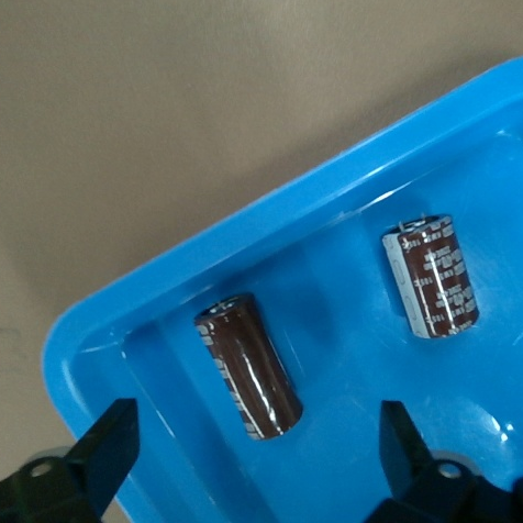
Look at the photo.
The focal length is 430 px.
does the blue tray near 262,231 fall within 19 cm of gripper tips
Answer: yes
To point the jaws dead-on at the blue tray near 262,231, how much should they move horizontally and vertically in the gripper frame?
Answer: right 0.1 cm; up 7.4 cm
